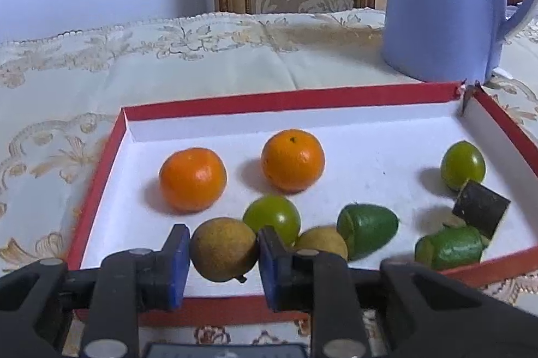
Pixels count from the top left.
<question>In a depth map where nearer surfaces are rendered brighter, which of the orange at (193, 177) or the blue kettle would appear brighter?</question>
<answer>The orange</answer>
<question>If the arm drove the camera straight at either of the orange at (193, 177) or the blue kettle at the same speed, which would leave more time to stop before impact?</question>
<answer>The blue kettle</answer>
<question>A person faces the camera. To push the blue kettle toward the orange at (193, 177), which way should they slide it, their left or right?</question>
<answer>Right</answer>
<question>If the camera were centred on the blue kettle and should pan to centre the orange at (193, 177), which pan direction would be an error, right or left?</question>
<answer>Right</answer>
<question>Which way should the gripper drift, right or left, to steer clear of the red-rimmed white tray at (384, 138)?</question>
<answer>Left</answer>
